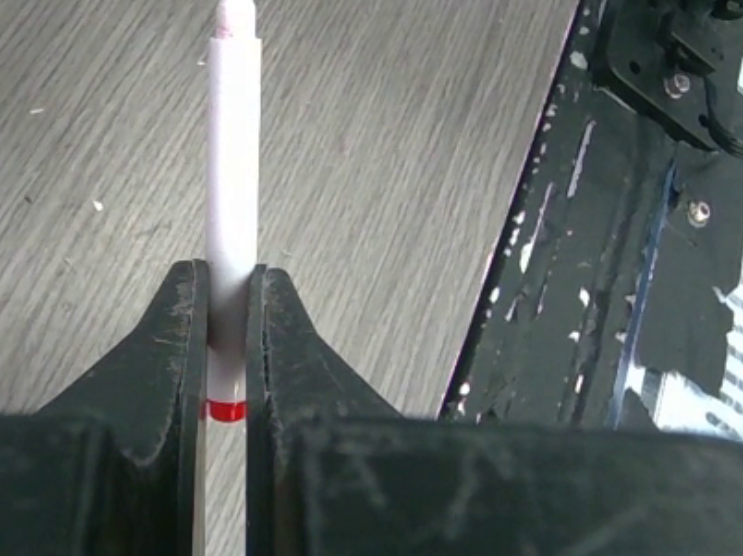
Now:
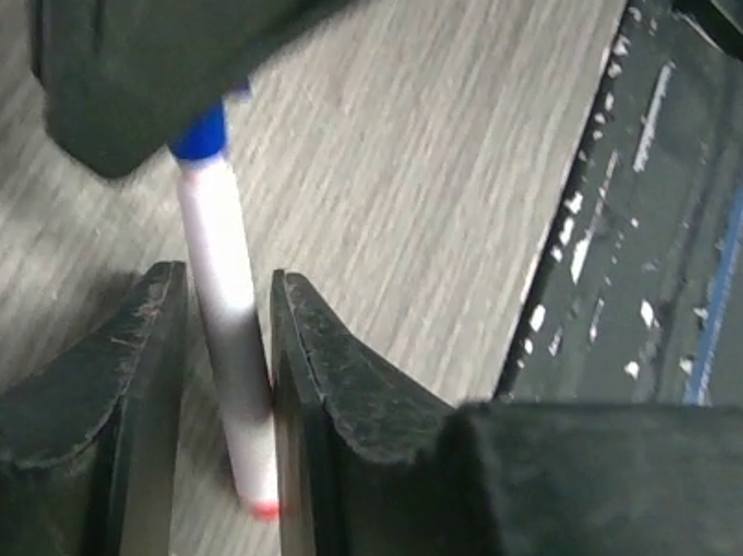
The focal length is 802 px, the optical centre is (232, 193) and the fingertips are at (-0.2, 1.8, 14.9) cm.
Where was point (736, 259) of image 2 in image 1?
[656, 260]
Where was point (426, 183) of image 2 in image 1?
[405, 202]
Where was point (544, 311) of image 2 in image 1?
[499, 290]
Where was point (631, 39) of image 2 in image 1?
[558, 106]
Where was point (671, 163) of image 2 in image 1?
[598, 191]
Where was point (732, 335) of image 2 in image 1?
[657, 316]
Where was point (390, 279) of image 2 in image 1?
[383, 262]
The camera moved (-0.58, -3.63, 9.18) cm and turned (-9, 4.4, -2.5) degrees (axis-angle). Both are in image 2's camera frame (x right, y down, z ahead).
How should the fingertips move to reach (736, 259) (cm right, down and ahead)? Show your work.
Same point in image 1: (656, 260)
Lens distortion: small
Corrected for the turn = (656, 260) rotated by (9, -4.4, 2.5) degrees = (579, 150)
Shift in x = 579 - 736 = -157 px
Pixels from centre = 579 - 232 = 347 px
Depth = (focal length × move right - pixels from centre × move ahead) / shift = (802 × (-0.58) - 347 × 9.18) / (-157) = (-465.16 - 3185.46) / (-157) = -3650.62 / (-157) = 23.3 cm
Right of the camera ≈ 14.8 cm
Down from the camera ≈ 1.9 cm
From the fingertips = (right, down, depth) - fingertips = (14.8, 1.9, 23.3) - (-0.2, 1.8, 14.9) = (15.0, 0.1, 8.4) cm
If I closed now, would that point be between the fingertips? no
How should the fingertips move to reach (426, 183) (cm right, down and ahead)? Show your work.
Same point in image 1: (405, 202)
Lens distortion: small
Corrected for the turn = (405, 202) rotated by (9, -4.4, 2.5) degrees = (345, 82)
Shift in y = 82 - 183 = -101 px
Pixels from centre = 82 - 193 = -111 px
Depth = (focal length × move down - pixels from centre × move ahead) / shift = (802 × (-3.63) - (-111) × 9.18) / (-101) = (-2911.26 - (-1018.98)) / (-101) = -1892.28 / (-101) = 18.7 cm
Right of the camera = (x - centre x) × depth / focal length = (426 - 232) × 18.7 / 802 = 4.5 cm
Down from the camera = (y - centre y) × depth / focal length = (183 - 193) × 18.7 / 802 = -0.2 cm
From the fingertips = (right, down, depth) - fingertips = (4.5, -0.2, 18.7) - (-0.2, 1.8, 14.9) = (4.7, -2.0, 3.8) cm
If I closed now, would that point be between the fingertips? no
